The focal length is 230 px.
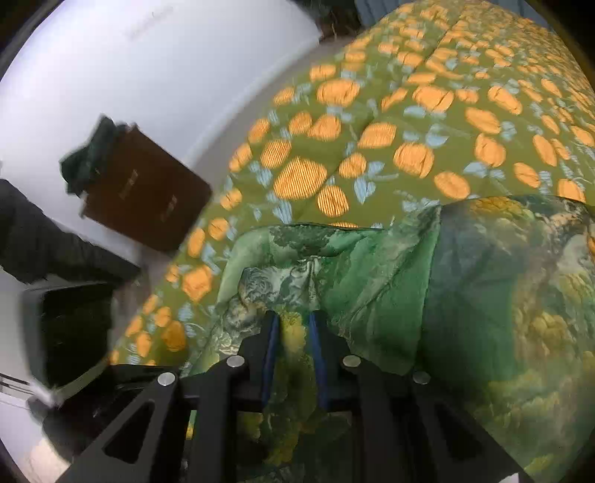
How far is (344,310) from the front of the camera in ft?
0.38

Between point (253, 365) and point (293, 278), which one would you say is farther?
point (293, 278)

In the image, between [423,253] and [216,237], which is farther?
[216,237]

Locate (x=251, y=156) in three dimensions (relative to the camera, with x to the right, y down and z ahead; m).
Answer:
(-0.046, -0.114, 0.240)

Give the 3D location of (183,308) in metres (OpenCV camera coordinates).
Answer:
(-0.117, 0.057, 0.223)

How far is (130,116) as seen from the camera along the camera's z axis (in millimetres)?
853

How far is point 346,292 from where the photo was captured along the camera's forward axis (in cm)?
11.7

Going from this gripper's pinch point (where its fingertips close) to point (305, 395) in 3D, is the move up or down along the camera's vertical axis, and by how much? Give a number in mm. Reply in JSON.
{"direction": "down", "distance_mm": 30}

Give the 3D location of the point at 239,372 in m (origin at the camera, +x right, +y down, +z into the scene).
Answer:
(-0.019, 0.042, 0.074)

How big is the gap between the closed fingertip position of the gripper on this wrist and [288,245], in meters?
0.04

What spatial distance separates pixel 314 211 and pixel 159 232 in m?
0.99

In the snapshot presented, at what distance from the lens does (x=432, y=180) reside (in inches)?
5.67

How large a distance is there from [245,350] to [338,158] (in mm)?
174

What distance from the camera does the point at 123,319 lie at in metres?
1.16

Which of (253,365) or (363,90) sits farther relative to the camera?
(363,90)

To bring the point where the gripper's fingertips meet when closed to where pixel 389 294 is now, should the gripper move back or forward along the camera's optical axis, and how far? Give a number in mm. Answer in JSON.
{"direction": "back", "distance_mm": 25}

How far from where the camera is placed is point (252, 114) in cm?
125.7

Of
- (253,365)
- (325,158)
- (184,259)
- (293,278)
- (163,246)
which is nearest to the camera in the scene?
(253,365)

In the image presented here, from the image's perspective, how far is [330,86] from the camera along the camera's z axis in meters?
0.21

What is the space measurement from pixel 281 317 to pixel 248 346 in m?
0.03

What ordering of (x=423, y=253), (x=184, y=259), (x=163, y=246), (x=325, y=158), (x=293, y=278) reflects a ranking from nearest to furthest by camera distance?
(x=423, y=253)
(x=293, y=278)
(x=325, y=158)
(x=184, y=259)
(x=163, y=246)

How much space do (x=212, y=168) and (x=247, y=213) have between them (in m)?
1.18

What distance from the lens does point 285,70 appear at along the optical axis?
4.394 feet

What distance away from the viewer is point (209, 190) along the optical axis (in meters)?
1.01

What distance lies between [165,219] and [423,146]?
3.397 ft

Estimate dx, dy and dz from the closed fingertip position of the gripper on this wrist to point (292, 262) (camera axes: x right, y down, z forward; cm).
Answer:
(0.0, -3.3, 0.3)

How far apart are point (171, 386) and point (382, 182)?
184 millimetres
